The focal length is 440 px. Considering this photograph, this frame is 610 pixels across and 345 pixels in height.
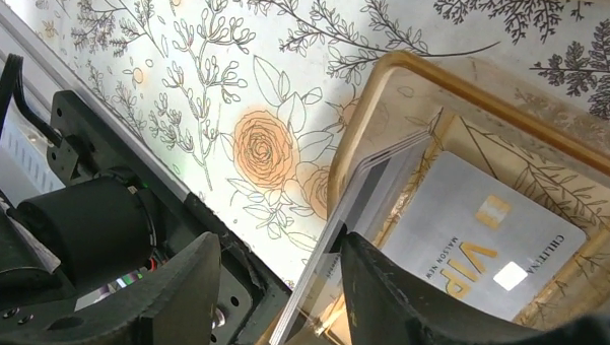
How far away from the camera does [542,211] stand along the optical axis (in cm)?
15.1

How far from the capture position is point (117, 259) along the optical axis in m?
0.239

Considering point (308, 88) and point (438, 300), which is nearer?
point (438, 300)

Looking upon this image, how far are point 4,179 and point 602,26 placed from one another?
455 millimetres

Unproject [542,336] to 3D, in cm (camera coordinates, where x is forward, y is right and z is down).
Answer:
(4.0, 2.2, 1.5)

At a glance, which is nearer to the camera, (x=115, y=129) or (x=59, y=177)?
(x=115, y=129)

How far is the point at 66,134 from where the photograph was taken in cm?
29.4

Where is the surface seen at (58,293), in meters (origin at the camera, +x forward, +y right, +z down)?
(0.198, -0.116, 0.057)

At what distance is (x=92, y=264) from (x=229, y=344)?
0.094 m

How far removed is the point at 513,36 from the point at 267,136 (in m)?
0.110

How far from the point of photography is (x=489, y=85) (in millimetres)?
152

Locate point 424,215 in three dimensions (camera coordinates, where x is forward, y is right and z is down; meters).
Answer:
(0.175, 0.047, 0.017)

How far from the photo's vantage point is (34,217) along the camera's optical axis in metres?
0.222

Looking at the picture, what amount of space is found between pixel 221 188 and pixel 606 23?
177 millimetres

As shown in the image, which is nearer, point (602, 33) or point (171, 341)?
point (171, 341)

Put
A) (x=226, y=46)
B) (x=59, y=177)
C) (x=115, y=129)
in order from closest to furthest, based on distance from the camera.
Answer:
1. (x=226, y=46)
2. (x=115, y=129)
3. (x=59, y=177)

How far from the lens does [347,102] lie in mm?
183

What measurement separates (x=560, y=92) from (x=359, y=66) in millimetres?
70

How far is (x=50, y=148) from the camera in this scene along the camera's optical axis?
31.3cm

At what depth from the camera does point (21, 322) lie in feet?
0.602

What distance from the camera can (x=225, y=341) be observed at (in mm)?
258

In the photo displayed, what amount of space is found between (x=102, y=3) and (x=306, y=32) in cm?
14.3

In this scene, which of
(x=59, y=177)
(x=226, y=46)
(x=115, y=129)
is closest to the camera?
(x=226, y=46)
